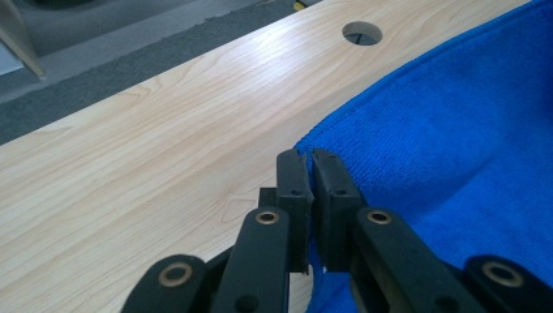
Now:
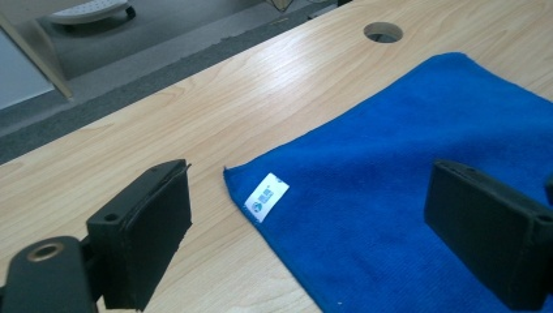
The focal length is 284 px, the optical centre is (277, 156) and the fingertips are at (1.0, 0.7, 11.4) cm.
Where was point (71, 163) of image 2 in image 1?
[23, 170]
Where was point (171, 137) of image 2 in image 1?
[133, 144]
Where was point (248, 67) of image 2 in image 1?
[219, 66]
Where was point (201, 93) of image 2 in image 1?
[168, 94]
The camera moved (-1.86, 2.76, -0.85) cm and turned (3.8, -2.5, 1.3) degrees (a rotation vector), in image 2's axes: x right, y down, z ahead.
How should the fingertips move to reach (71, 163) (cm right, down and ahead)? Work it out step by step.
In image 1: (23, 170)
Lens distortion: small
Without the rotation = (23, 170) rotated by (-3.8, 2.5, -1.3) degrees = (44, 194)
Disparity in y = 194 - 163 = 31 px
Pixels from centre = 194 - 156 = 38 px
Depth = (focal length * move down - pixels from centre * move ahead) / disparity = (284 * 2.76 - 38 * (-0.85)) / 31 = (783.84 - (-32.3)) / 31 = 816.14 / 31 = 26.3 cm
Right of the camera ≈ -19.3 cm
Down from the camera ≈ 0.7 cm
Offset = (right, down, depth) - fingertips = (-19.3, 0.7, 26.3) - (1.0, 0.7, 11.4) = (-20.3, 0.0, 14.9) cm
Between the fingers? no
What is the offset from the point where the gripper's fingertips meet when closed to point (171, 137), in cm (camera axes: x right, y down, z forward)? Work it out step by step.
In image 1: (133, 144)
Lens distortion: small
Without the rotation = (133, 144) rotated by (-3.8, 2.5, -1.3) degrees = (148, 166)
Disparity in y = 166 - 137 = 29 px
Pixels from centre = 166 - 156 = 10 px
Depth = (focal length * move down - pixels from centre * move ahead) / disparity = (284 * 2.76 - 10 * (-0.85)) / 29 = (783.84 - (-8.5)) / 29 = 792.34 / 29 = 27.3 cm
Right of the camera = (x - centre x) * depth / focal length = (171 - 277) * 27.3 / 284 = -10.2 cm
Down from the camera = (y - centre y) * depth / focal length = (137 - 156) * 27.3 / 284 = -1.8 cm
Offset = (right, down, depth) - fingertips = (-10.2, -1.8, 27.3) - (1.0, 0.7, 11.4) = (-11.2, -2.5, 15.9) cm
Between the fingers? no
